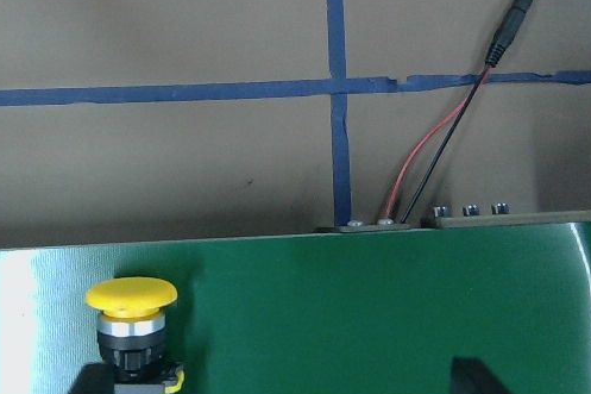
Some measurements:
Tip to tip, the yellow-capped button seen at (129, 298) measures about forty millimetres.
